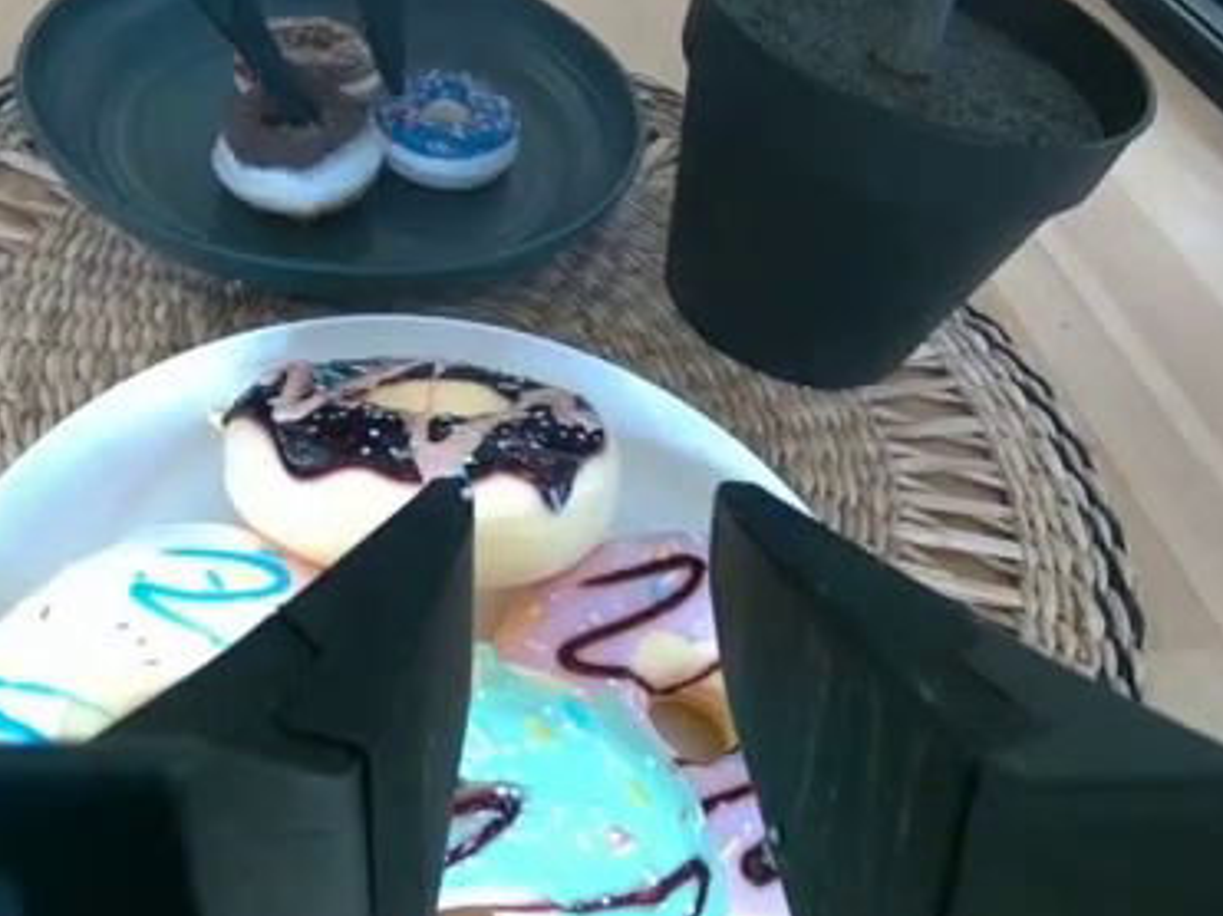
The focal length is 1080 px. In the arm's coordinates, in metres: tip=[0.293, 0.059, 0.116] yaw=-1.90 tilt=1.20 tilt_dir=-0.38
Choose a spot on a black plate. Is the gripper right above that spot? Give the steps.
Black plate: pixel (120, 64)
Where the gripper would land: (529, 770)
Error right in the picture ~ -0.120 m
Error up in the picture ~ 0.252 m
Picture right, in the arm's axes = (cos(yaw), sin(yaw)) = (cos(-1.90), sin(-1.90)) = (-0.323, -0.946)
Picture up, in the arm's axes = (-sin(yaw), cos(yaw)) = (0.946, -0.323)
Move = error right * picture right + error up * picture up = -0.120 * (-0.323, -0.946) + 0.252 * (0.946, -0.323) = (0.277, 0.032) m
Target = tip + move = (0.293, 0.059) + (0.277, 0.032) = (0.570, 0.091) m
Distance to move = sqrt(0.277**2 + 0.032**2) = 0.279 m
Lined up (within 0.02 m)? 0.279 >= 0.02, so no
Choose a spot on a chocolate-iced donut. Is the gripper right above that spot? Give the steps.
Chocolate-iced donut: pixel (347, 426)
Where the gripper would land: (529, 770)
Error right in the picture ~ -0.030 m
Error up in the picture ~ 0.070 m
Picture right, in the arm's axes = (cos(yaw), sin(yaw)) = (cos(-1.90), sin(-1.90)) = (-0.323, -0.946)
Picture up, in the arm's axes = (-sin(yaw), cos(yaw)) = (0.946, -0.323)
Move = error right * picture right + error up * picture up = -0.030 * (-0.323, -0.946) + 0.070 * (0.946, -0.323) = (0.076, 0.006) m
Target = tip + move = (0.293, 0.059) + (0.076, 0.006) = (0.369, 0.065) m
Distance to move = sqrt(0.076**2 + 0.006**2) = 0.076 m
Lined up (within 0.02 m)? 0.076 >= 0.02, so no
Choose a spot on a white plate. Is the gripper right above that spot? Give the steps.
White plate: pixel (120, 472)
Where the gripper would land: (529, 770)
Error right in the picture ~ -0.080 m
Error up in the picture ~ 0.093 m
Picture right, in the arm's axes = (cos(yaw), sin(yaw)) = (cos(-1.90), sin(-1.90)) = (-0.323, -0.946)
Picture up, in the arm's axes = (-sin(yaw), cos(yaw)) = (0.946, -0.323)
Move = error right * picture right + error up * picture up = -0.080 * (-0.323, -0.946) + 0.093 * (0.946, -0.323) = (0.114, 0.046) m
Target = tip + move = (0.293, 0.059) + (0.114, 0.046) = (0.407, 0.105) m
Distance to move = sqrt(0.114**2 + 0.046**2) = 0.123 m
Lined up (within 0.02 m)? 0.123 >= 0.02, so no
